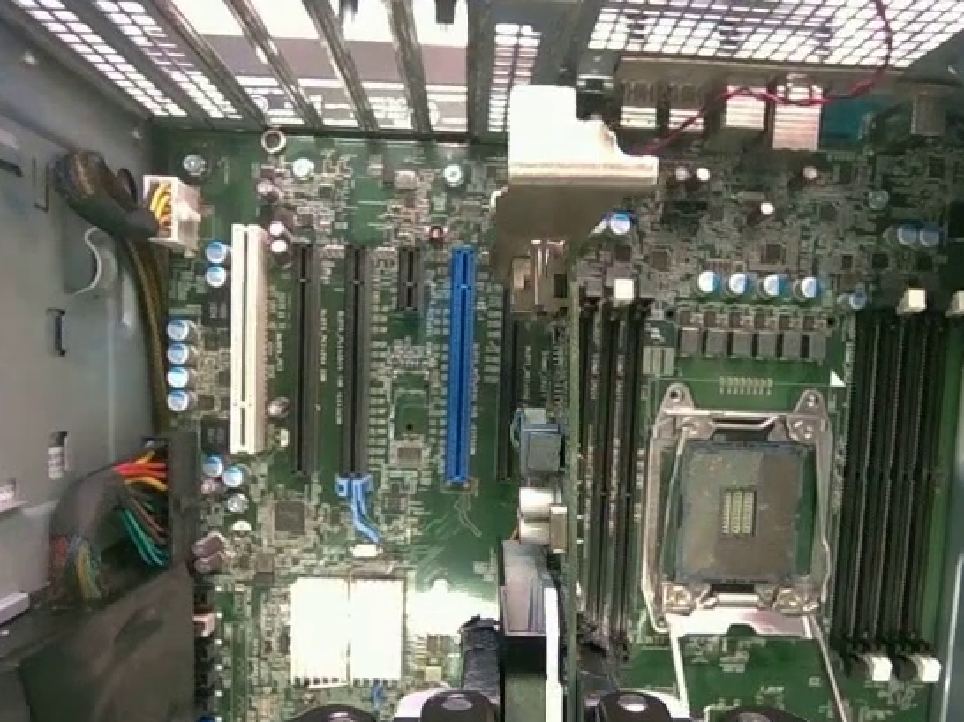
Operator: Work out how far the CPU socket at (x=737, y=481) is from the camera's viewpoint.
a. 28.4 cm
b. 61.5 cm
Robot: a. 28.4 cm
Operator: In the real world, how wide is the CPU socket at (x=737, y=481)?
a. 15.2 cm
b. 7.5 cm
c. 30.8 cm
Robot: b. 7.5 cm
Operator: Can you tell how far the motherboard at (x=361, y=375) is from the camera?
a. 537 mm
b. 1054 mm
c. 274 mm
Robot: c. 274 mm
